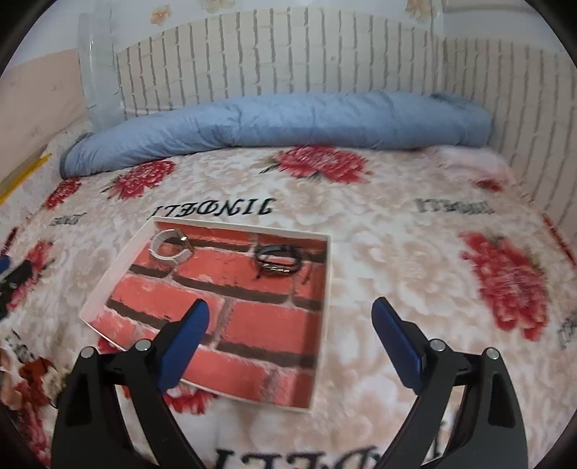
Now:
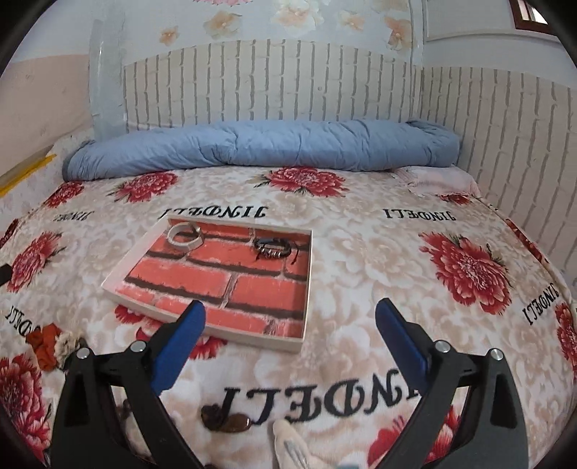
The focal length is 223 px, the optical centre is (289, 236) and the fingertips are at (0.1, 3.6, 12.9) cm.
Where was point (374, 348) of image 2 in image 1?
[400, 405]
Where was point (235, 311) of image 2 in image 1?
[229, 354]
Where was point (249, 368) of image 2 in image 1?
[245, 428]
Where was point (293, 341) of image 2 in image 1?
[300, 398]
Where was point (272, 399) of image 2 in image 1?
[271, 465]
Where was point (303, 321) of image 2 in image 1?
[314, 370]
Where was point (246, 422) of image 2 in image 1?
out of view
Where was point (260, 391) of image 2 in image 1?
[257, 456]
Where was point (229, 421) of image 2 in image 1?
out of view
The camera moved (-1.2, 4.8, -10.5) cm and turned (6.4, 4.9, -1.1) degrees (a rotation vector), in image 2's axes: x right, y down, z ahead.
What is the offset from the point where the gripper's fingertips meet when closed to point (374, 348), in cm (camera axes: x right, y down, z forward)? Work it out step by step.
Match in image 1: (400, 405)
Lens distortion: too large to triangulate
Depth by eye ≈ 25.6 cm
Right of the camera ≈ 11.3 cm
Down from the camera ≈ 15.0 cm
Offset = (right, down, depth) - fingertips = (11.3, 15.0, 25.6) - (0.1, 3.6, 12.9) = (11.2, 11.4, 12.7) cm
Between the fingers? no
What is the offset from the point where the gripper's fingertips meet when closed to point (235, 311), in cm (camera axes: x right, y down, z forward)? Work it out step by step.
Match in image 1: (229, 354)
Lens distortion: too large to triangulate
Depth by eye ≈ 30.5 cm
Right of the camera ≈ -7.8 cm
Down from the camera ≈ 10.9 cm
Offset = (right, down, depth) - fingertips = (-7.8, 10.9, 30.5) - (0.1, 3.6, 12.9) = (-7.9, 7.3, 17.6) cm
Between the fingers? no
